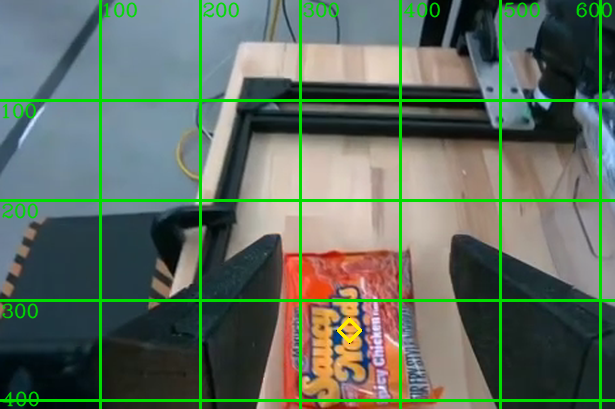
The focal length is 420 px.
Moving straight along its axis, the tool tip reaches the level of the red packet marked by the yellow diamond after 17.0 cm.
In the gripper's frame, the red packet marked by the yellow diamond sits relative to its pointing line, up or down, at 16.6 cm down.
